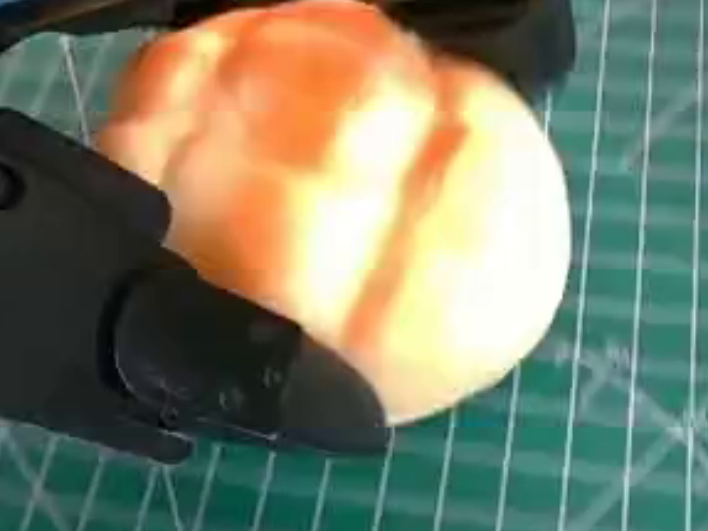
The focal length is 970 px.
### Find the depth of point column 181, row 497. (in metres)
0.162

### Would point column 48, row 65 be farther from the viewpoint than point column 326, row 487?
yep

### What distance separates point column 679, row 258 from the camera (metres)?
0.172

### How far is point column 302, row 500 from where the picture was taken (metres)?
0.160

### Looking at this photo, what's the depth of point column 546, row 465 (metres)?
0.158

### What's the distance to point column 262, row 505 from the camera position (metres)?
0.160

